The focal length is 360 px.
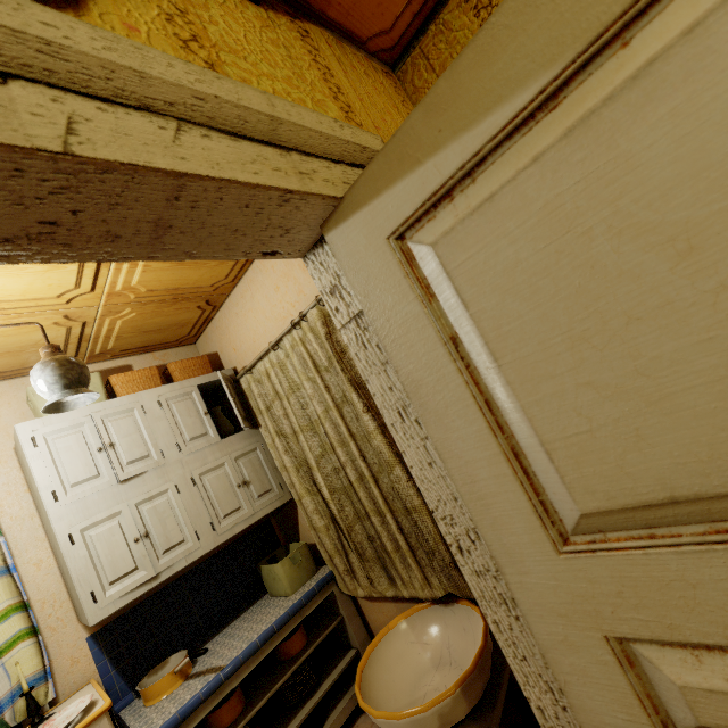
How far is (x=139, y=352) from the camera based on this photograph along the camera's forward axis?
2916mm

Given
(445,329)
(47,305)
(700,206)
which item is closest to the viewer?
(700,206)

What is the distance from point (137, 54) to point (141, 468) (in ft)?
7.37

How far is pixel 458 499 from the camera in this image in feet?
2.70

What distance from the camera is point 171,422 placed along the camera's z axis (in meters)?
2.43

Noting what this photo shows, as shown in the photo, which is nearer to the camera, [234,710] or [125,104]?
[125,104]

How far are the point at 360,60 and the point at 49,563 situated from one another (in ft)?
10.0

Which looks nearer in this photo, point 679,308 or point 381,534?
point 679,308

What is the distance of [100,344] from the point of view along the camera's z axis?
2.52 meters

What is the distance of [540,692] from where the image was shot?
80 centimetres

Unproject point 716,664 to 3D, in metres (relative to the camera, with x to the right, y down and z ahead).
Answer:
(0.55, 0.47, 0.56)

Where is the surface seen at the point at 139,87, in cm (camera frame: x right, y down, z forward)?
(-32, -40, 52)

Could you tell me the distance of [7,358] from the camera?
7.10 feet

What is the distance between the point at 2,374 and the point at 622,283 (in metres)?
3.19

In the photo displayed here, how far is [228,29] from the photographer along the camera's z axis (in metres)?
0.85

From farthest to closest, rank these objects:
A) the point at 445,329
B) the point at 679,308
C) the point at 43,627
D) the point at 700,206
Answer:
the point at 43,627
the point at 445,329
the point at 679,308
the point at 700,206

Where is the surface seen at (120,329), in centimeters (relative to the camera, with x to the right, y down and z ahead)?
(-165, -23, 246)

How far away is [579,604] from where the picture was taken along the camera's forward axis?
2.19 feet

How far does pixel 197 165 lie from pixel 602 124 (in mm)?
584

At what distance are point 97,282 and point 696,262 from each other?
2358 millimetres

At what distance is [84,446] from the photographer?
82.1 inches

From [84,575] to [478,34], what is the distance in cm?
262

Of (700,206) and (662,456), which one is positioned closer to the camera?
(700,206)
